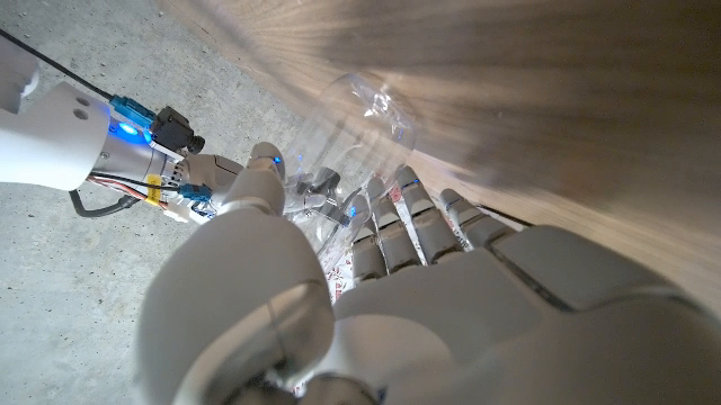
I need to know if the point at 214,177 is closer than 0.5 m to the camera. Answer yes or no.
Yes.
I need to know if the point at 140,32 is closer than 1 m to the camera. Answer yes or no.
Yes.
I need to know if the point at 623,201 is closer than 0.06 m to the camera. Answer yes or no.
No.
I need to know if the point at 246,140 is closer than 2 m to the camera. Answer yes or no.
Yes.
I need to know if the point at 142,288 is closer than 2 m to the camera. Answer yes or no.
Yes.
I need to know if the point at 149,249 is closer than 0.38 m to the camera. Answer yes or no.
No.
